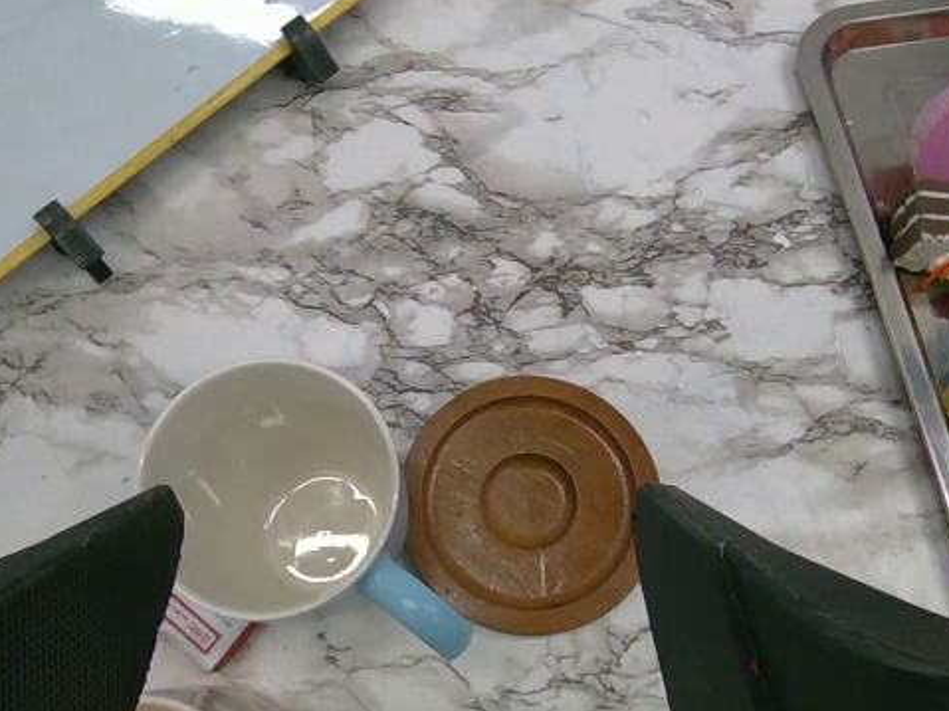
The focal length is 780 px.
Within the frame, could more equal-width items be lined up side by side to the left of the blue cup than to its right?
No
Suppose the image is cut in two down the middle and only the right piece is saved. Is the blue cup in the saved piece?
No
